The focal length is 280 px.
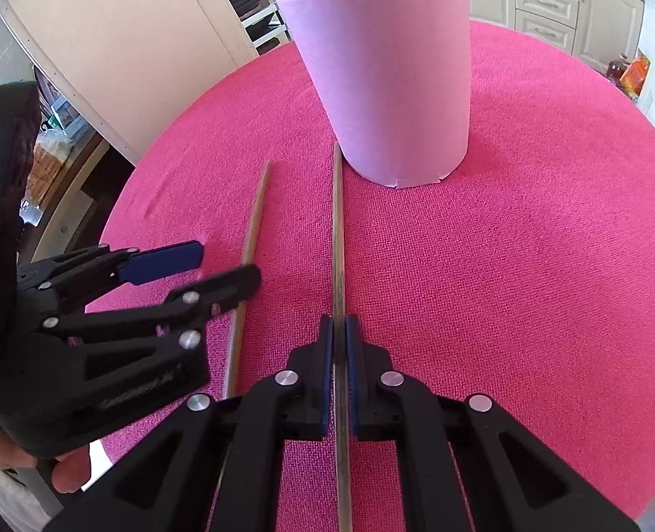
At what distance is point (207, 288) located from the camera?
11.8cm

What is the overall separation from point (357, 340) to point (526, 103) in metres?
0.204

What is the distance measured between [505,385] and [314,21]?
16.5 cm

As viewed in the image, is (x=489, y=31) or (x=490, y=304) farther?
(x=489, y=31)

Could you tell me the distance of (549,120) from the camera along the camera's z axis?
5.28 inches

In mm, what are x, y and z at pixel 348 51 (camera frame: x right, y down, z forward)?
(7, -78, 82)

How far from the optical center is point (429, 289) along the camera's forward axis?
0.413ft

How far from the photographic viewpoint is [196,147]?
238mm

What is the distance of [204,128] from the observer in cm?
25.0

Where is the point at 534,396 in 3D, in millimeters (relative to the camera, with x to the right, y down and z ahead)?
(90, 59, 91)

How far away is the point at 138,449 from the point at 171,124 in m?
0.363

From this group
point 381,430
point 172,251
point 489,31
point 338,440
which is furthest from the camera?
point 489,31

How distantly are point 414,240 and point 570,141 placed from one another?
0.139m

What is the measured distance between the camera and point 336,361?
0.121 meters

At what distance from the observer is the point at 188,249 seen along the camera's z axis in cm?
16.5

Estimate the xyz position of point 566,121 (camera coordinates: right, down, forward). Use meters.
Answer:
(0.172, -0.102, 0.129)

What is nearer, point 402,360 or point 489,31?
point 402,360

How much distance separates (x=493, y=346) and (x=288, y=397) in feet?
0.294

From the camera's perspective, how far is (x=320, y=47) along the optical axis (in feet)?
0.280

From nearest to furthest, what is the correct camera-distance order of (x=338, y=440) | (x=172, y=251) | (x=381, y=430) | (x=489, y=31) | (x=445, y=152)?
1. (x=381, y=430)
2. (x=338, y=440)
3. (x=445, y=152)
4. (x=172, y=251)
5. (x=489, y=31)

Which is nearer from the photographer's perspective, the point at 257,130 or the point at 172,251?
the point at 172,251

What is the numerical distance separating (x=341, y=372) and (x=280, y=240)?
83mm

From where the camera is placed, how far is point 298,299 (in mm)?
145
